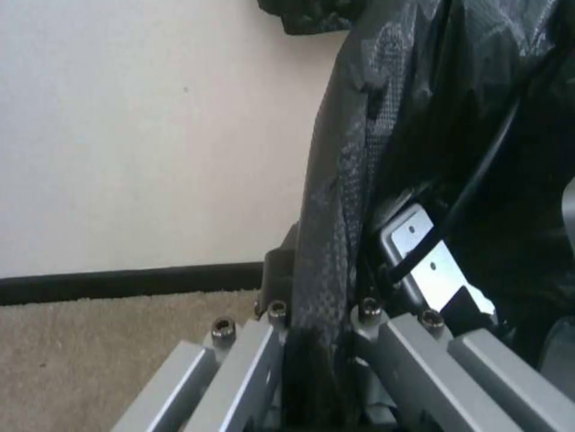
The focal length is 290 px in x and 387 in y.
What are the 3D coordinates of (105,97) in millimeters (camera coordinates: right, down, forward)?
(-260, -130, 409)

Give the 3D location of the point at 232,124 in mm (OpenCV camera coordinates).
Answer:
(-89, -112, 459)

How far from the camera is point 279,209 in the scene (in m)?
0.555

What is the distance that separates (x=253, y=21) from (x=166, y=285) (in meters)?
0.423

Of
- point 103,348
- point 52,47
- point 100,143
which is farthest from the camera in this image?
point 103,348

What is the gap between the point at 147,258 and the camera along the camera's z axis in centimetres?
57.1

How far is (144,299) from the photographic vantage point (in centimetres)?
60.0

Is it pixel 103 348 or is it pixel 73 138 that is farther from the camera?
pixel 103 348

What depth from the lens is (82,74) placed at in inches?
15.22

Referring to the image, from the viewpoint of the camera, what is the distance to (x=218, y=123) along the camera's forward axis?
0.456 metres

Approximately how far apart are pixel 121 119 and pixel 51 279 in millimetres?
319

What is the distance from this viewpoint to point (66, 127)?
0.421 meters

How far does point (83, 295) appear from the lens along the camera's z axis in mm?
587

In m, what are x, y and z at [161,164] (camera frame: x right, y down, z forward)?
(-0.209, -0.068, 0.476)

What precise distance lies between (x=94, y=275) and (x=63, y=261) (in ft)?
0.182

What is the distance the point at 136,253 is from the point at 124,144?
0.591ft

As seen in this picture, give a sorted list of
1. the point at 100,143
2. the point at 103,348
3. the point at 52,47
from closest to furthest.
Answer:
the point at 52,47
the point at 100,143
the point at 103,348

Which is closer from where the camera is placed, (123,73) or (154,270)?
(123,73)

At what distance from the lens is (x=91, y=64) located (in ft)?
1.254

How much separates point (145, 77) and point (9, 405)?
45.6 cm

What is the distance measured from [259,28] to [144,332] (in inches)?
18.11

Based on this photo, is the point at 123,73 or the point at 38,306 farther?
the point at 38,306

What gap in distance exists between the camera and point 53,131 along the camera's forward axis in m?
0.420
